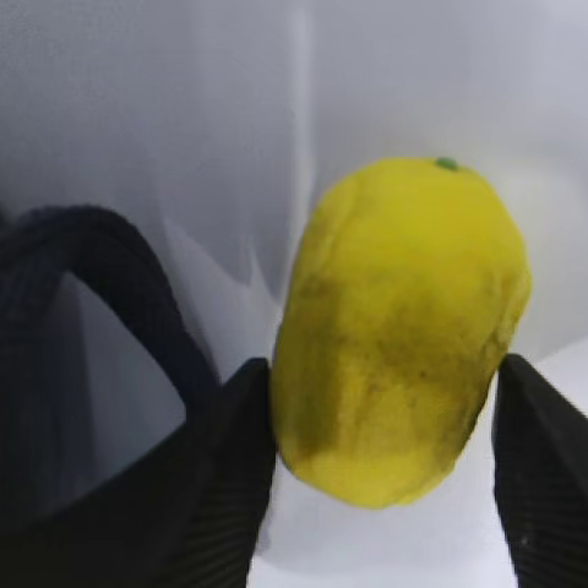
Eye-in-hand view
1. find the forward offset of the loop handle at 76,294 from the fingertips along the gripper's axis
roughly 49 millimetres
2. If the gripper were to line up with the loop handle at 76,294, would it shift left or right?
left
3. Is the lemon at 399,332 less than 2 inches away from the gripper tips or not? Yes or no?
yes
